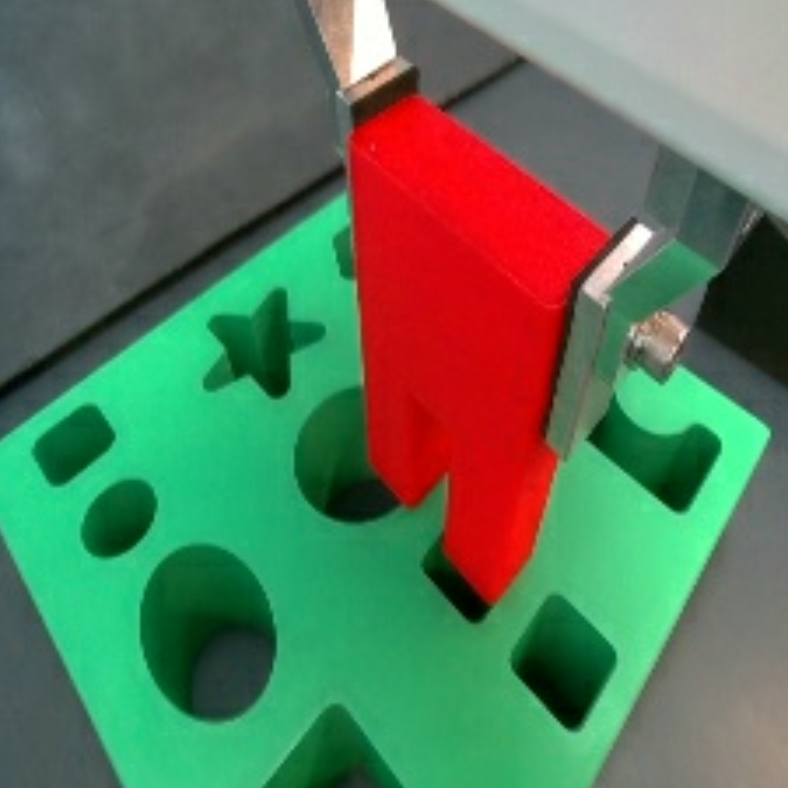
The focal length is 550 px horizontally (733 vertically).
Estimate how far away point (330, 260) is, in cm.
27.6
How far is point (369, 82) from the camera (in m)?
0.135
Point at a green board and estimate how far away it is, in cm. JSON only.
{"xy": [211, 478], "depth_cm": 21.0}
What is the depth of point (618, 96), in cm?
7.3
